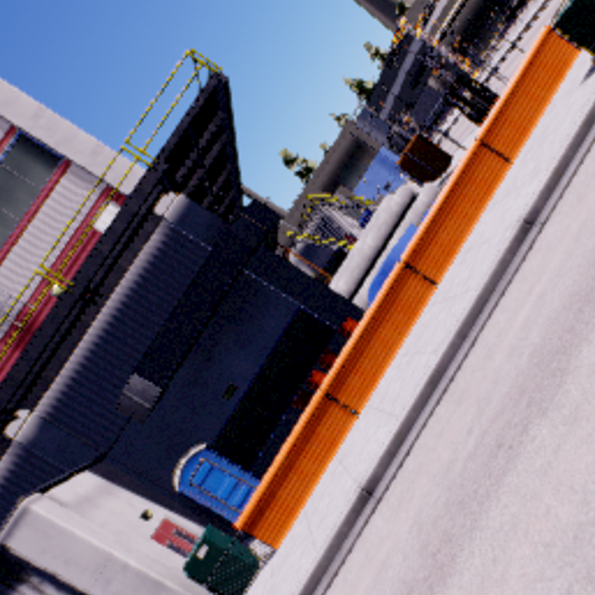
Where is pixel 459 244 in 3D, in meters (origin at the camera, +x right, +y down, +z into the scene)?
(3.66, -1.16, 16.18)

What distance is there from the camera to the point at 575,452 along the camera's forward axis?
578 cm

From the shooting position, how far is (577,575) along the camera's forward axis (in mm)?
4683

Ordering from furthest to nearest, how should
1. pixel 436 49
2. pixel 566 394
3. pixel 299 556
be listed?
pixel 436 49
pixel 299 556
pixel 566 394

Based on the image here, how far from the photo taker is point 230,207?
3678 centimetres

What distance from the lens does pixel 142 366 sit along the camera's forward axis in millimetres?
22331

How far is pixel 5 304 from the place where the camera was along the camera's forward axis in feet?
78.0

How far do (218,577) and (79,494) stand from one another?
177 inches

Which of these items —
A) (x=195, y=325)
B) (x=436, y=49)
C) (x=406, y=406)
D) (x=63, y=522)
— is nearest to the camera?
(x=406, y=406)

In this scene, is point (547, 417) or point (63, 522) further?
point (63, 522)

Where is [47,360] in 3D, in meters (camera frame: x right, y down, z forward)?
(-7.23, 1.92, 22.98)

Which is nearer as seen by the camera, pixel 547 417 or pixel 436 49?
pixel 547 417

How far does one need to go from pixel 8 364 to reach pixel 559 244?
18.5m

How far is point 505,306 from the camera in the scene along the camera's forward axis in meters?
10.7

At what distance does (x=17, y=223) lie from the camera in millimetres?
24010

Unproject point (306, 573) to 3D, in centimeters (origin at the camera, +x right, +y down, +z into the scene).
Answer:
(19, 425, 1124)

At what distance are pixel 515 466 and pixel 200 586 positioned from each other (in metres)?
11.1

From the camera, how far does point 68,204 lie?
24125 mm

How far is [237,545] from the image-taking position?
16919 millimetres

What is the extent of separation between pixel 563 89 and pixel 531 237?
6124 millimetres

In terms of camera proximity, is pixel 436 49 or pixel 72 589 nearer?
pixel 72 589

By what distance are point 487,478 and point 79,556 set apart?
34.8 feet

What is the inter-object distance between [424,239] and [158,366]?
9.79 m
